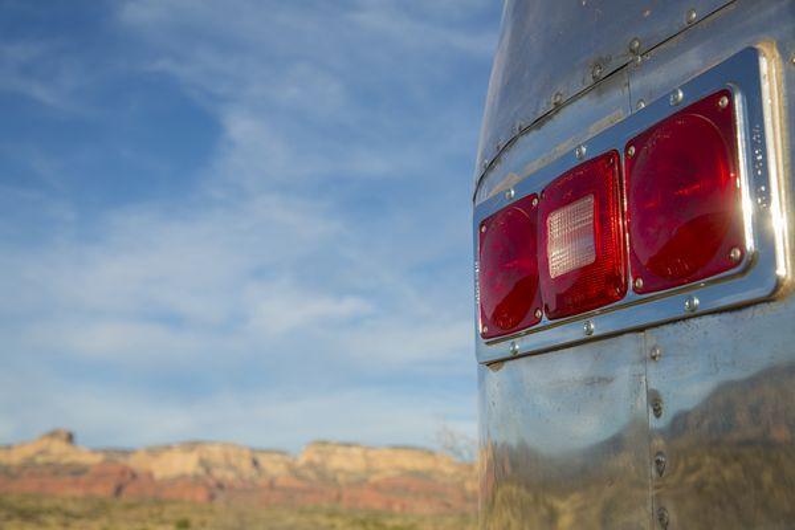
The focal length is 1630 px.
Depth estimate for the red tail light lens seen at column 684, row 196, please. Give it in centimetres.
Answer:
118.4 centimetres
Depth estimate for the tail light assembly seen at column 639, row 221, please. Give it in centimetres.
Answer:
123.5 centimetres
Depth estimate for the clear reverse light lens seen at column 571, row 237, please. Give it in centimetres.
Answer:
131.8 centimetres
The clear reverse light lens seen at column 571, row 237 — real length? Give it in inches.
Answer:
2.5 inches
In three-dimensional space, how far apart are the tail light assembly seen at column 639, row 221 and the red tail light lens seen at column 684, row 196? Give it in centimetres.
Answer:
5.9 centimetres
